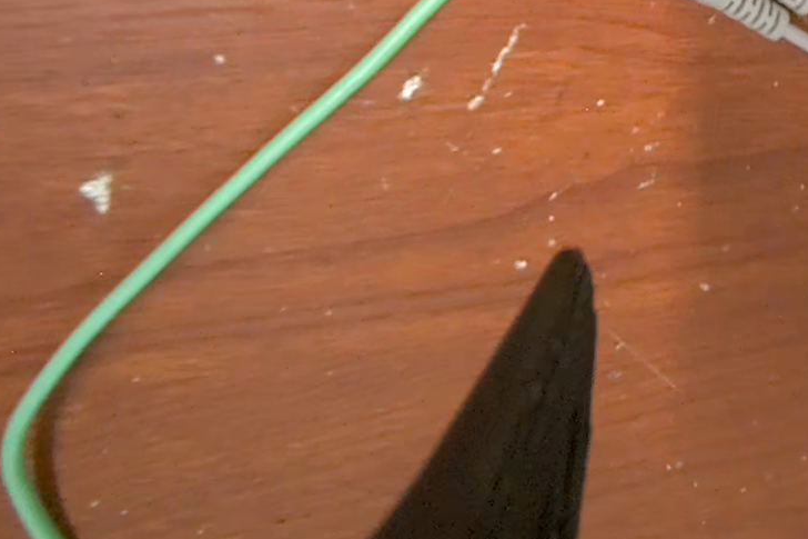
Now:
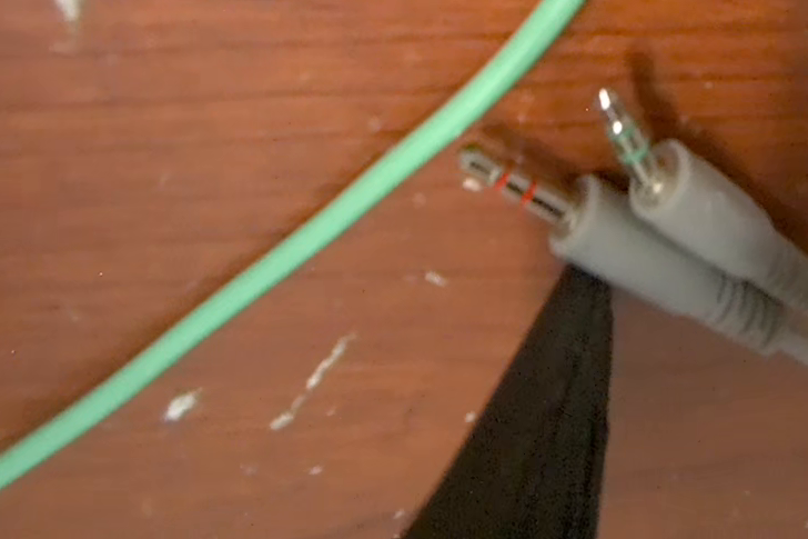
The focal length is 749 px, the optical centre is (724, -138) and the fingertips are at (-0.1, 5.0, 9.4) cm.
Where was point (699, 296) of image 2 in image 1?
out of view
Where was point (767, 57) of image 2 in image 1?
out of view
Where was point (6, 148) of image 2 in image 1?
out of view
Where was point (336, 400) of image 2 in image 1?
[512, 84]
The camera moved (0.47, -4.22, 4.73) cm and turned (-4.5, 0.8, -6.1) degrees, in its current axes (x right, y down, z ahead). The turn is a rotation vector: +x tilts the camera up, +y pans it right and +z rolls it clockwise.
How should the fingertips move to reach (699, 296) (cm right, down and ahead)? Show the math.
Same point in image 1: out of view, so can't triangulate
Depth: about 9.2 cm
Right of the camera: about -0.3 cm
Down from the camera: about 5.0 cm
From the fingertips = (right, down, depth) - fingertips = (-0.3, 5.0, 9.2) - (-0.1, 5.0, 9.4) = (-0.2, 0.0, -0.2) cm
Is that point where the fingertips would close? yes
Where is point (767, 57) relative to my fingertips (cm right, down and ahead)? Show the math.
Same point in image 1: out of view, so can't triangulate
Depth: about 8.7 cm
Right of the camera: about 0.5 cm
Down from the camera: about 2.1 cm
From the fingertips = (right, down, depth) - fingertips = (0.5, 2.1, 8.7) - (-0.1, 5.0, 9.4) = (0.6, -2.9, -0.7) cm
Is that point where the fingertips would close? no
